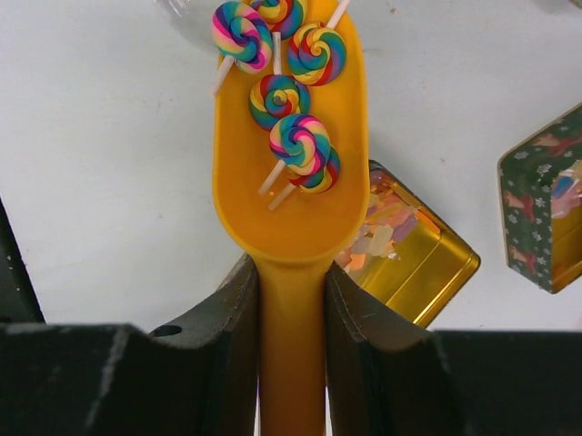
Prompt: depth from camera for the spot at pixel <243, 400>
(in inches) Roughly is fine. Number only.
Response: 3

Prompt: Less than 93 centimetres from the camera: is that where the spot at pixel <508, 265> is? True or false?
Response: True.

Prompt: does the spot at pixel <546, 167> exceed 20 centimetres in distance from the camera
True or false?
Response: True.

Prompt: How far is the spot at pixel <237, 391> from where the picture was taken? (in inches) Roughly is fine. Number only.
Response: 3

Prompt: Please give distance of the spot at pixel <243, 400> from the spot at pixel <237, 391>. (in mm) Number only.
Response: 9

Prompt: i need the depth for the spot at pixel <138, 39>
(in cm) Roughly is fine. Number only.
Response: 19

